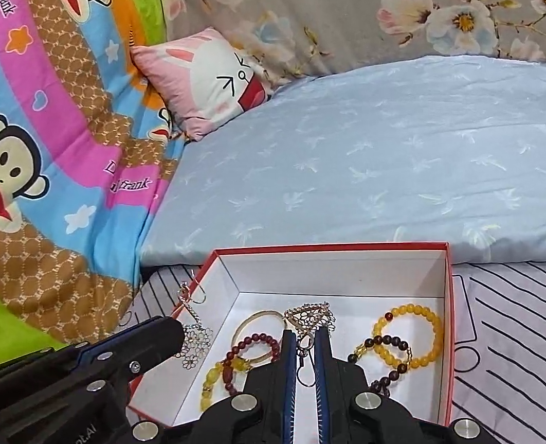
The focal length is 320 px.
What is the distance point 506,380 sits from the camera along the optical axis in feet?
0.547

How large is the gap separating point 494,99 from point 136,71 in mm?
909

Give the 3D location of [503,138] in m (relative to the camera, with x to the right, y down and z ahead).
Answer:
(0.347, -0.142, 0.387)

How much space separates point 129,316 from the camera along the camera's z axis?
392 millimetres

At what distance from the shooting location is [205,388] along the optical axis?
25.9 cm

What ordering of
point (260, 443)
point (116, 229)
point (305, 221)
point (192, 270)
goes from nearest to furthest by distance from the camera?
point (260, 443) → point (305, 221) → point (192, 270) → point (116, 229)

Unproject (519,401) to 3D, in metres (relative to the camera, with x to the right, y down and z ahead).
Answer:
(0.174, 0.124, 0.149)

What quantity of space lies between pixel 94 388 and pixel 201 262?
0.332 metres

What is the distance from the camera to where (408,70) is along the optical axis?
0.793 meters

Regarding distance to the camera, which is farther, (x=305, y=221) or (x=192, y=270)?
(x=192, y=270)

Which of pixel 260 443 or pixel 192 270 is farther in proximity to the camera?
pixel 192 270

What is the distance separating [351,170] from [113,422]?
16.28 inches

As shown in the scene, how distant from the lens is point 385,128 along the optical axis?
0.520 meters

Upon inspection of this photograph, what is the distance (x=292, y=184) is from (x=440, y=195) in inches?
7.95

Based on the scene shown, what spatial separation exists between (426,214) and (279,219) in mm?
172

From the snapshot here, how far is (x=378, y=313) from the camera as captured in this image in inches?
10.54

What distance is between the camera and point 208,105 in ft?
2.772

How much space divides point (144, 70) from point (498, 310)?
0.959 m

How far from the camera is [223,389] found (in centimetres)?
25.5

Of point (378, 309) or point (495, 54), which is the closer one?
point (378, 309)

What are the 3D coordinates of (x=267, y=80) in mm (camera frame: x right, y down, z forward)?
(-29, -492, 1029)

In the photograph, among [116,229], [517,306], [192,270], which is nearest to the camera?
[517,306]

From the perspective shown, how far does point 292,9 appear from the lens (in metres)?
0.835
